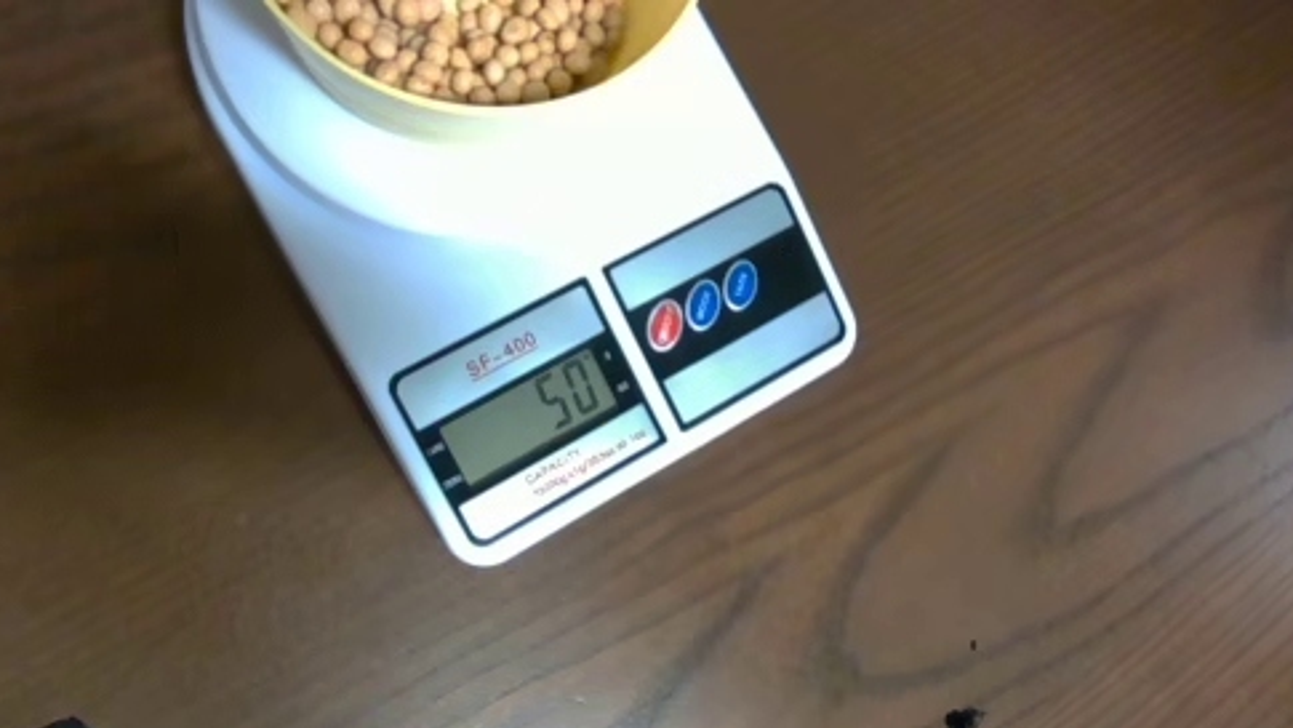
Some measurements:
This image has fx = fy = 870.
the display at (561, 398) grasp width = 1.9 centimetres.
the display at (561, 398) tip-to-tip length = 5.1 centimetres.
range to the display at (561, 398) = 25.5 centimetres.
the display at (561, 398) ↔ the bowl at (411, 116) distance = 8.9 centimetres.
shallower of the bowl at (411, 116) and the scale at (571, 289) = The bowl.
